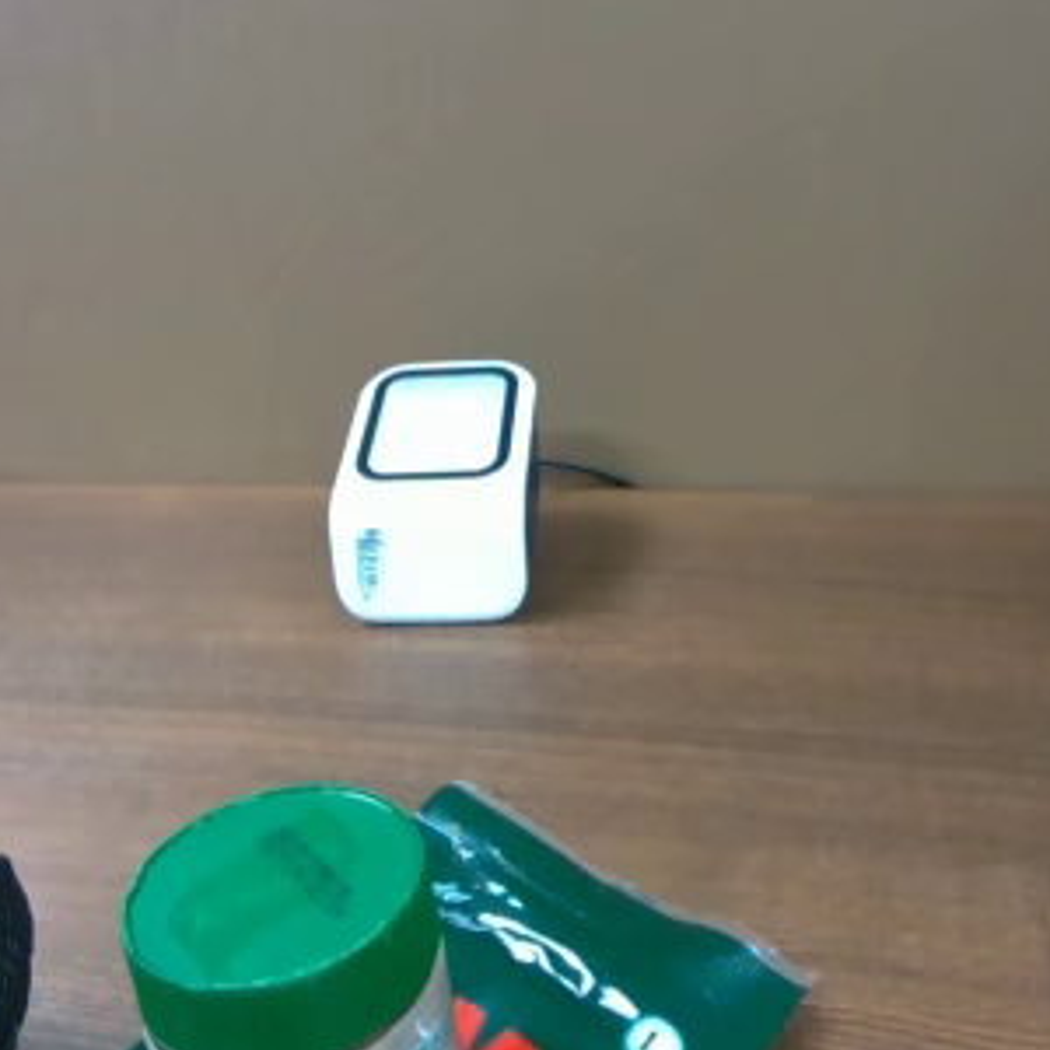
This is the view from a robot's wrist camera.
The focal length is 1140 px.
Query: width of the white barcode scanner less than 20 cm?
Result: Yep.
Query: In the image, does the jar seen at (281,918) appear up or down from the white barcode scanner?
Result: Down.
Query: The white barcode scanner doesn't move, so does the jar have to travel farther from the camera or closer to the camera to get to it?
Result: Farther.
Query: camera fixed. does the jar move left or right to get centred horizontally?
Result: Right.
